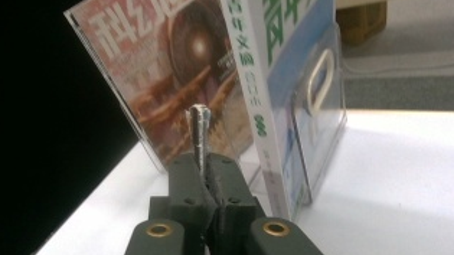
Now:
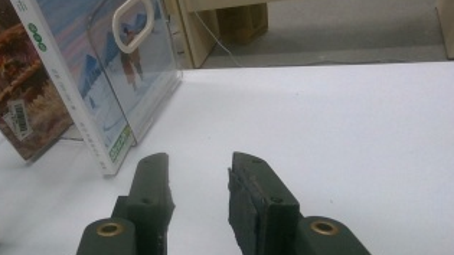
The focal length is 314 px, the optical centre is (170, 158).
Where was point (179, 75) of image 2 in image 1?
[344, 121]
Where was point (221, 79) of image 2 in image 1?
[396, 128]
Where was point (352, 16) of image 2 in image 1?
out of view
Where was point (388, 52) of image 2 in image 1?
out of view
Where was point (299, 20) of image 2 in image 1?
[427, 13]
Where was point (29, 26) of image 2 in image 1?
[256, 116]
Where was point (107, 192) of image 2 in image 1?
out of view
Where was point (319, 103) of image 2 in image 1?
out of view
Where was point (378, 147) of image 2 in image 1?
out of view
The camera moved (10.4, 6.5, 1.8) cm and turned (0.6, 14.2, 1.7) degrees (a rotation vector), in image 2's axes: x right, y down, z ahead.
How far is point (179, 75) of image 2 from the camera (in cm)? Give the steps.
Match in image 1: (344, 121)
Lens distortion: small
Without the rotation = (344, 121) rotated by (-0.6, -14.2, -1.7) degrees = (252, 124)
Parallax in x = 252 − 179 = 73 px
Pixels from centre = 252 − 170 = 82 px
Depth = (focal length × move right − pixels from centre × move ahead) / parallax = (314 × 10.4 − 82 × 1.8) / 73 = (3265.6 − 147.6) / 73 = 3118 / 73 = 42.7 cm
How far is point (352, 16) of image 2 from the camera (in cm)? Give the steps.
Match in image 1: out of view, so can't triangulate
Estimated depth ≈ 182.0 cm
